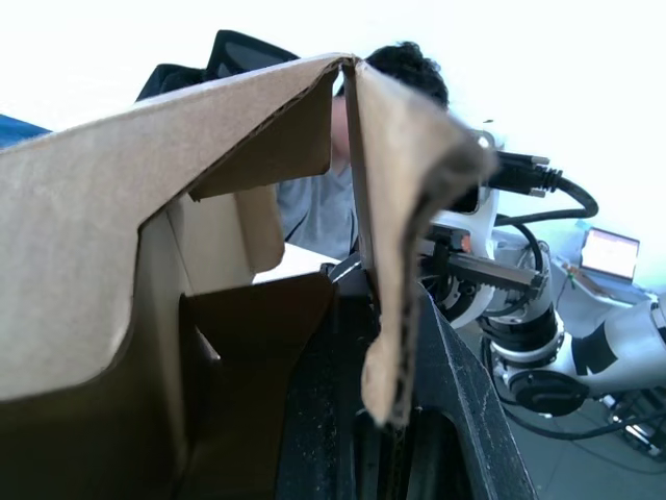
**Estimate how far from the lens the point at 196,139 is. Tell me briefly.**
From the lens, the point at 196,139 is about 0.055 m away.

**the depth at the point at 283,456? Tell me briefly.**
From the viewpoint of this photo, the point at 283,456 is 0.057 m away.

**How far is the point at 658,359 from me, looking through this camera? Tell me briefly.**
From where the picture was taken, the point at 658,359 is about 0.312 m away.

